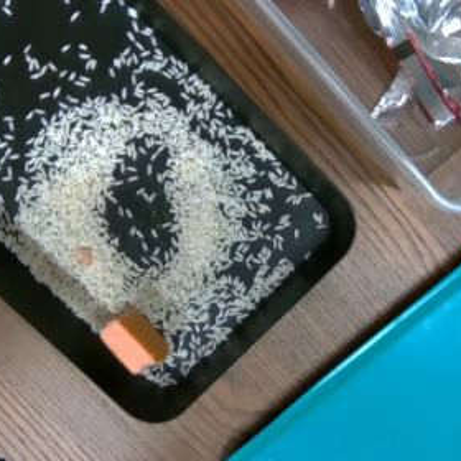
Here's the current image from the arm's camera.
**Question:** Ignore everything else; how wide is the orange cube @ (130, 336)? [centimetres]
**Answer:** 3.6

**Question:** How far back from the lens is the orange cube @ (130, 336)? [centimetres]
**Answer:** 32.2

